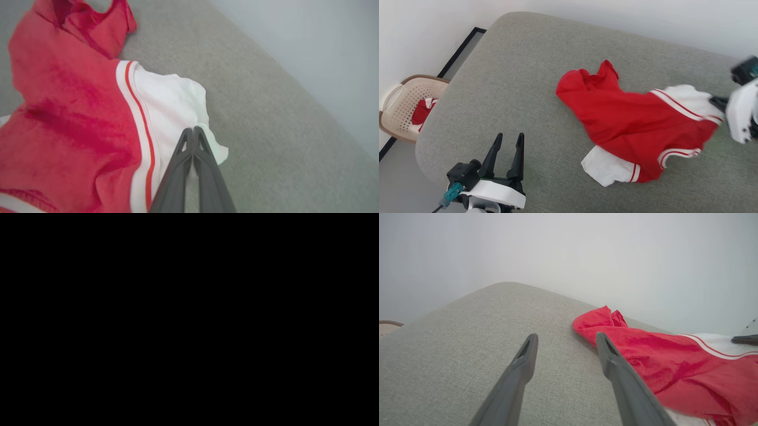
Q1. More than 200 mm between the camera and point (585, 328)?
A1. Yes.

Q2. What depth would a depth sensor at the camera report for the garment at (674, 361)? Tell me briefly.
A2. Estimated at 241 mm.

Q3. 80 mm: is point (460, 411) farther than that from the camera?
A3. Yes.

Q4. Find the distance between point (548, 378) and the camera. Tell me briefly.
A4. Looks like 226 mm.

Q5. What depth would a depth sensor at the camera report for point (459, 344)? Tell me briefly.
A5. Estimated at 243 mm.

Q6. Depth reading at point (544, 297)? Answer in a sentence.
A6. Point (544, 297) sits about 462 mm away.

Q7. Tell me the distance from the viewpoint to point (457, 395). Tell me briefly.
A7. Maybe 186 mm.

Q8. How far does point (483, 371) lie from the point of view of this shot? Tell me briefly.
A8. Roughly 215 mm.

